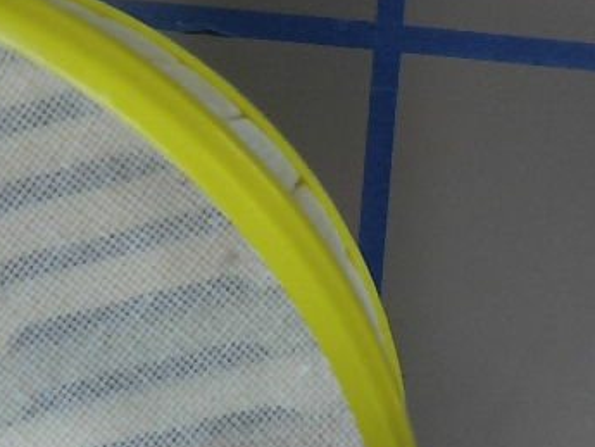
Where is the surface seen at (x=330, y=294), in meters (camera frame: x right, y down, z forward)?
(0.005, 0.011, 0.127)

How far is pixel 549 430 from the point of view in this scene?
29.3 centimetres

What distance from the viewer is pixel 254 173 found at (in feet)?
0.413

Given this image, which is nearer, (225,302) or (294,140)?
(225,302)

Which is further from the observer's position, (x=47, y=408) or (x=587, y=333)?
(x=587, y=333)

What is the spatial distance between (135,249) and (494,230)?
0.528 feet

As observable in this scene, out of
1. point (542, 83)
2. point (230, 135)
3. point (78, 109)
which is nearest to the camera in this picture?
point (230, 135)

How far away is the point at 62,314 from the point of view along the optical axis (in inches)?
6.78

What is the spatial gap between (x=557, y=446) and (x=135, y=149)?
210mm

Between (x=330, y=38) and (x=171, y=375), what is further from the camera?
(x=330, y=38)

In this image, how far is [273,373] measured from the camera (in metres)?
0.163

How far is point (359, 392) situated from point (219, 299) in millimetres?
45

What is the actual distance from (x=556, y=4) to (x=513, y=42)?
2.1 centimetres

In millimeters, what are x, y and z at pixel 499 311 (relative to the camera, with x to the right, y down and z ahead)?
(75, 33, 291)

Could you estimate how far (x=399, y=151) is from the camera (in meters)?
0.289

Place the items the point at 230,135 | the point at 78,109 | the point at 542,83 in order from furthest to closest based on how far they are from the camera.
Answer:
1. the point at 542,83
2. the point at 78,109
3. the point at 230,135

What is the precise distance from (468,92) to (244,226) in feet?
0.599

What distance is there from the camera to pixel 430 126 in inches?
11.32

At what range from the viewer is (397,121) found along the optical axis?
11.33 inches

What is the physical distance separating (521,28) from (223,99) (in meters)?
0.176

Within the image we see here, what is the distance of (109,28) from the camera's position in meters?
0.138

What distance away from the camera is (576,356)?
291 mm

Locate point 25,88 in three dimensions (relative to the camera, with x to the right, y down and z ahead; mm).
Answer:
(-55, -27, 163)
